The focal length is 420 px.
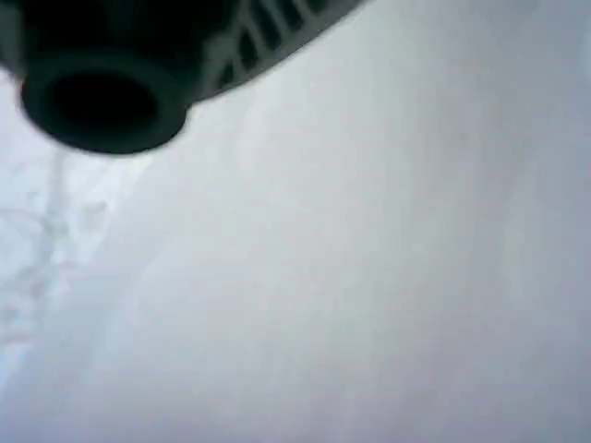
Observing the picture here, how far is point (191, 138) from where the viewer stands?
20.8cm

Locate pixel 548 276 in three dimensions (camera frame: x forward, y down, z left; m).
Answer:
(0.232, 0.034, -0.142)

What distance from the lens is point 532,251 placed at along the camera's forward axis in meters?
0.227

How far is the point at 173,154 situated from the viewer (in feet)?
0.689

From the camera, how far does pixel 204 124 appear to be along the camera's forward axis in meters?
0.205

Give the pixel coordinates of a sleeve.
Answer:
[102,102]

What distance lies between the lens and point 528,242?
8.88 inches

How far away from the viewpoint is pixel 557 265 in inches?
9.04

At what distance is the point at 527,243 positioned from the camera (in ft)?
0.741

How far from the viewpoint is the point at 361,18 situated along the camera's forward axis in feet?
0.626
